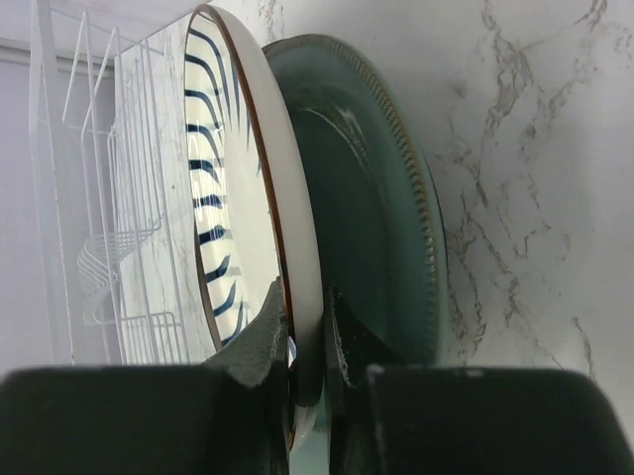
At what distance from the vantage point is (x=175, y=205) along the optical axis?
43.1 cm

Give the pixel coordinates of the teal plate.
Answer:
(371, 218)

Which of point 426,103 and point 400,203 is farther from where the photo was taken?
point 426,103

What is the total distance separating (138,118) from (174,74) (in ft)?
0.491

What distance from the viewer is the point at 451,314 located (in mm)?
167

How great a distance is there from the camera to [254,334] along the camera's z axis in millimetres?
94

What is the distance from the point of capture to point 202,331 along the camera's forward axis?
0.396 metres

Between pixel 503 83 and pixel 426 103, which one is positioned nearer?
pixel 503 83

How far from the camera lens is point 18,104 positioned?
60.0 cm

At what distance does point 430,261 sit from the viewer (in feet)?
0.370

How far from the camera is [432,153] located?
0.552ft

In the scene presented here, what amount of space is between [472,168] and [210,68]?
13.6 cm

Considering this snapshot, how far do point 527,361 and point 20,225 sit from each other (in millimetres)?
755

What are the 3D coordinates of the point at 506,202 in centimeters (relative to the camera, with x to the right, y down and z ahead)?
(7.2, -1.4, 14.5)

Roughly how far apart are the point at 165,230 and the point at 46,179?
336 millimetres

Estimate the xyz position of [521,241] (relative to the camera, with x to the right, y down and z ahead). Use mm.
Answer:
(76, 1, 141)

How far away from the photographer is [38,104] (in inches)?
24.15

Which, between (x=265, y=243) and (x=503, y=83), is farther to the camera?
(x=265, y=243)
